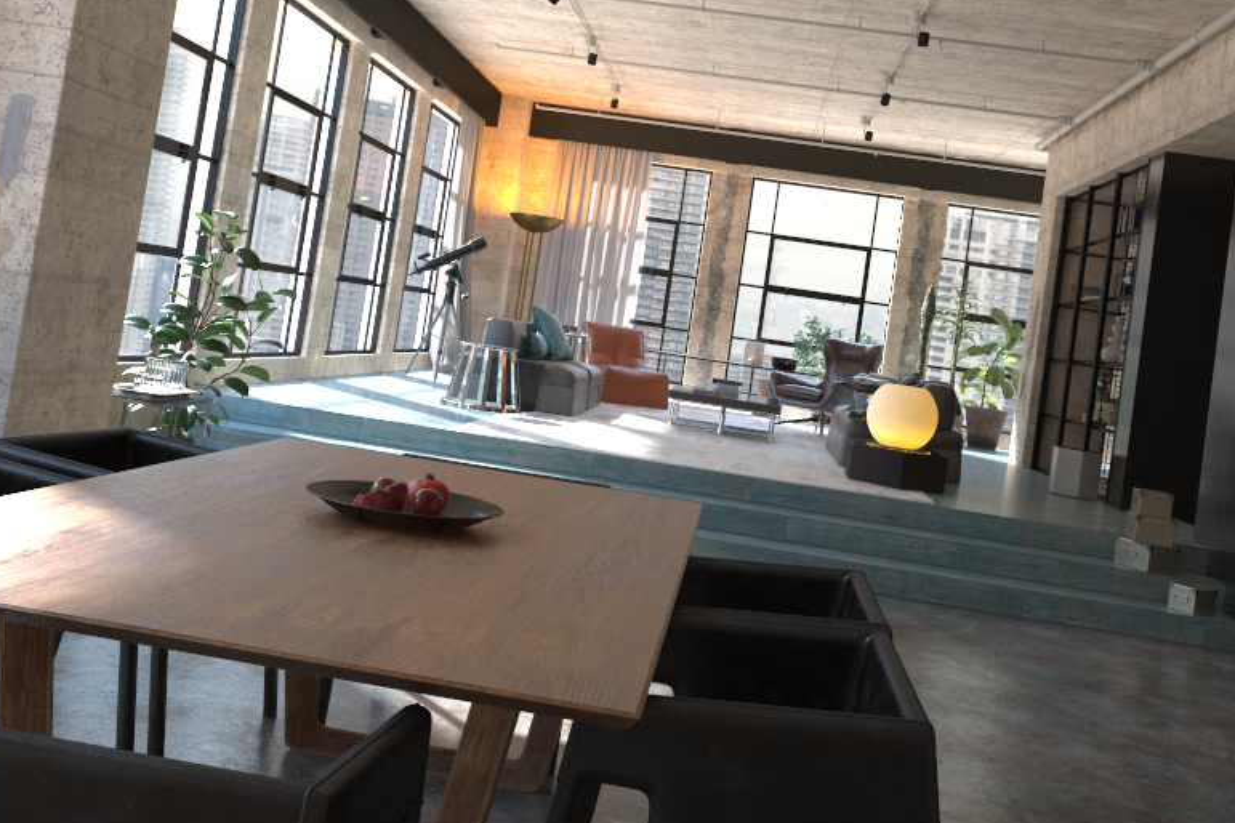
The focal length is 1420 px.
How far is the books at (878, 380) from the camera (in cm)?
1246.6
